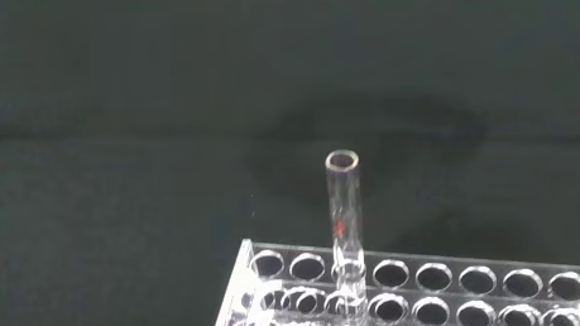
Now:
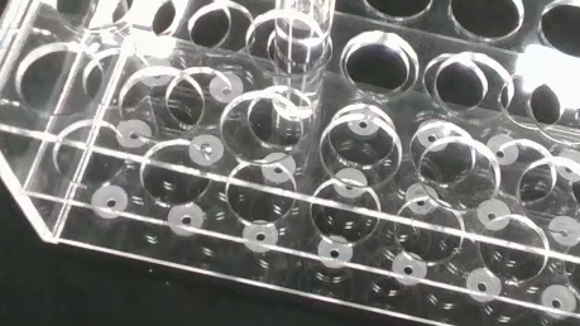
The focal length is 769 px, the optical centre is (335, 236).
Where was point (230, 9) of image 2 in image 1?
[315, 294]
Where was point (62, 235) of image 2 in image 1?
out of view
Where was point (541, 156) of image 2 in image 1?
out of view
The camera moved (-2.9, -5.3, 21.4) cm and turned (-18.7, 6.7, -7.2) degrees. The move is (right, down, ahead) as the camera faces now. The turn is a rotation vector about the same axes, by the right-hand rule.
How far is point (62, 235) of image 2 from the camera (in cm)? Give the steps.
Match in image 1: out of view, so can't triangulate
Depth by eye ~ 23.7 cm
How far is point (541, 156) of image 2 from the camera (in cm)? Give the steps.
Match in image 1: out of view, so can't triangulate
Depth by eye ~ 20.6 cm
